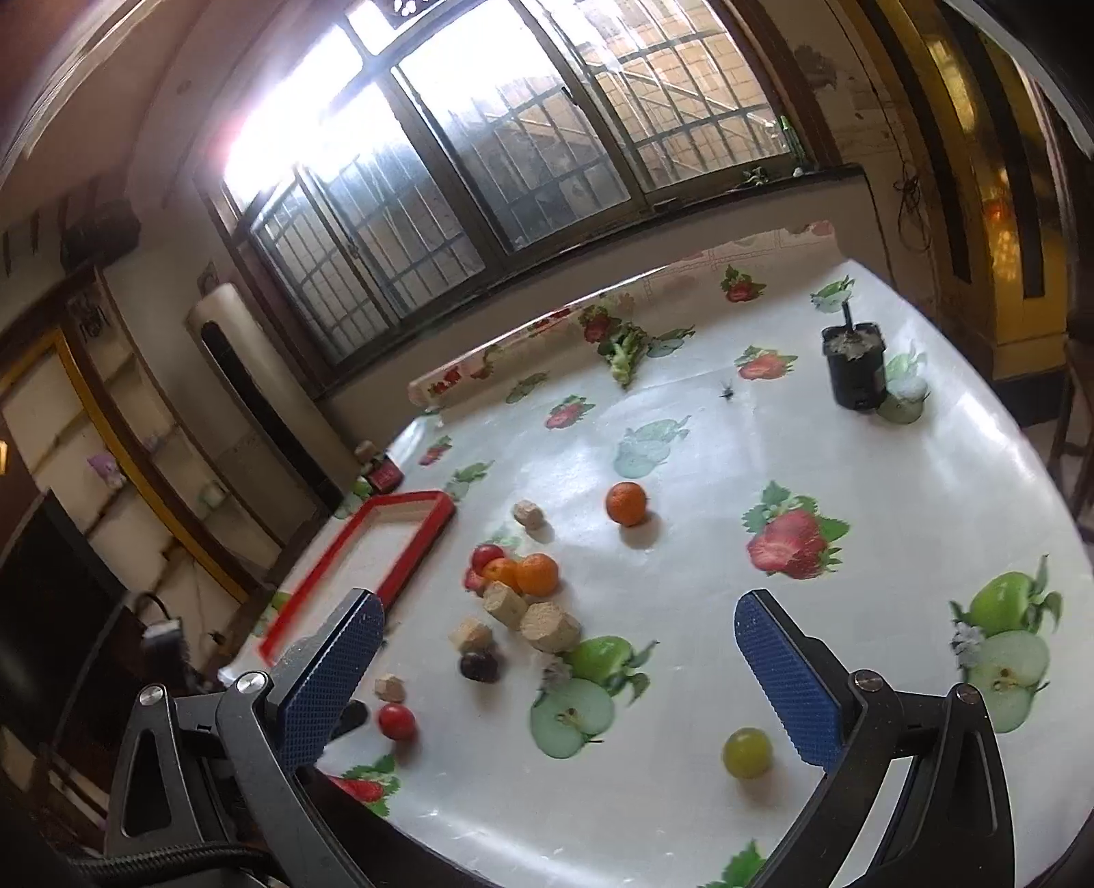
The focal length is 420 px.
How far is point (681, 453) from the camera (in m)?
0.389
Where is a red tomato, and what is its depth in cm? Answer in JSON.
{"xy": [396, 723], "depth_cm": 26.1}
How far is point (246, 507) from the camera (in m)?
1.794
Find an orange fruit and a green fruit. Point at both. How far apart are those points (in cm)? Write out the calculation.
Orange fruit: at (624, 504), depth ~ 33.6 cm
Green fruit: at (567, 716), depth ~ 23.6 cm
Offset across the image ~ 13.8 cm
Depth offset = 33.6 - 23.6 = 10.0 cm
Distance = sqrt(offset across the image**2 + depth offset**2) = sqrt(13.8**2 + 10.0**2) = 17.0 cm
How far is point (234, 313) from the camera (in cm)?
156.6
